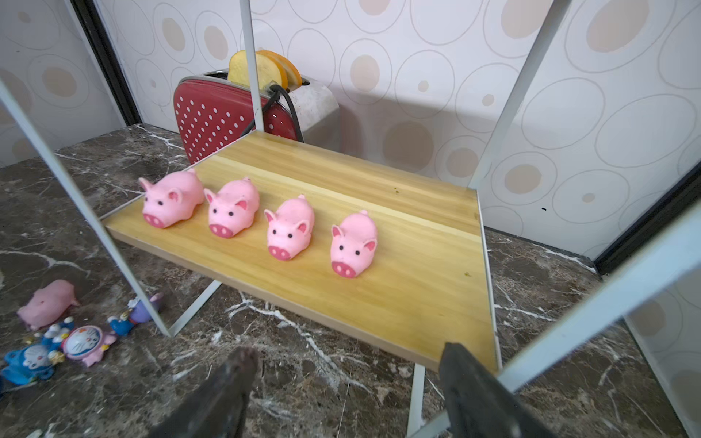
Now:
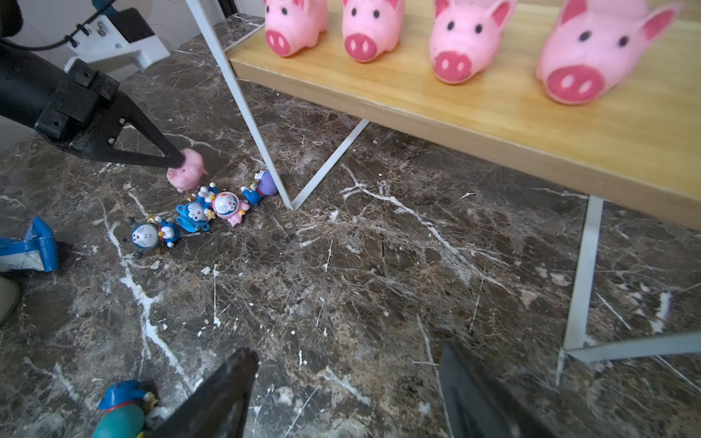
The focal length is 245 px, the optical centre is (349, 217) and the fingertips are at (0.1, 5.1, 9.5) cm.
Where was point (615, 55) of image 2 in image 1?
[356, 258]
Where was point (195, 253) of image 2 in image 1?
[22, 413]
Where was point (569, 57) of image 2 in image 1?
[337, 256]
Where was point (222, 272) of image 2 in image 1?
[60, 433]
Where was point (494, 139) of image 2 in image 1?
[299, 306]
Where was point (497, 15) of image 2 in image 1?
[301, 228]
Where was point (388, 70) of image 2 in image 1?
[242, 245]
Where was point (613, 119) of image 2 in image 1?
[366, 288]
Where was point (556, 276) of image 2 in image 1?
[402, 369]
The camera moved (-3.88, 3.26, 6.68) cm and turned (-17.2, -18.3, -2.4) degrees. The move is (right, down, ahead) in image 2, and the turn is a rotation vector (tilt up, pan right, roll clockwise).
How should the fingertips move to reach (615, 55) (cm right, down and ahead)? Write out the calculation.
In image 1: (356, 258)
Lens distortion: small
With the camera's turn undone = (356, 258) rotated by (17.2, 18.3, 2.4) degrees = (438, 185)
Shift in x = 438 - 615 = -177 px
Pixels from centre = 438 - 349 = 89 px
Depth = (focal length * move right - pixels from centre * move ahead) / shift = (245 * (-3.88) - 89 * 6.68) / (-177) = (-950.6 - 594.52) / (-177) = -1545.12 / (-177) = 8.7 cm
Right of the camera: about 9.5 cm
Down from the camera: about -5.4 cm
From the fingertips = (right, down, depth) - fingertips = (9.5, -5.4, 8.7) - (0.1, 5.1, 9.5) = (9.4, -10.5, -0.8) cm
Would closing now pinch that exact spot? no
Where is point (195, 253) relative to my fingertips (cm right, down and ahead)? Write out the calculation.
In image 1: (22, 413)
Lens distortion: small, but non-square pixels can throw off triangulation
Depth: about 27.6 cm
Right of the camera: about -17.4 cm
Down from the camera: about 3.8 cm
From the fingertips = (right, down, depth) - fingertips = (-17.4, 3.8, 27.6) - (0.1, 5.1, 9.5) = (-17.5, -1.3, 18.1) cm
Would closing now pinch that exact spot? no
